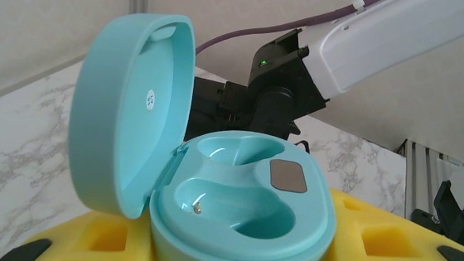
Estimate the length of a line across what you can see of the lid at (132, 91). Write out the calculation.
Real span ≈ 4.2 cm
Opposite edges: (111, 212), (147, 14)
Span in the image = sqrt((147 - 111)^2 + (212 - 14)^2) = 201 px
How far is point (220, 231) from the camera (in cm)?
6.0
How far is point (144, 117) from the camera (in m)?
0.087
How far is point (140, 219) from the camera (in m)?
0.070
